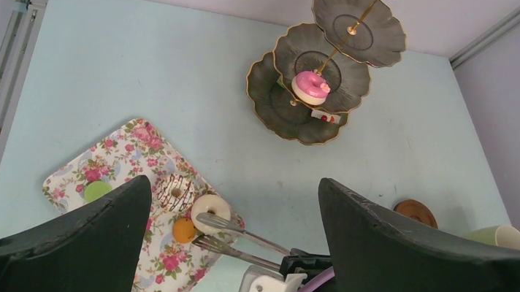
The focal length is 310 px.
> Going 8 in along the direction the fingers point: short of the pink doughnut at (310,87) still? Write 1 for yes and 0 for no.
1
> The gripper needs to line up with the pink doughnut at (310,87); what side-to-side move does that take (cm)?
Right: 13.5 cm.
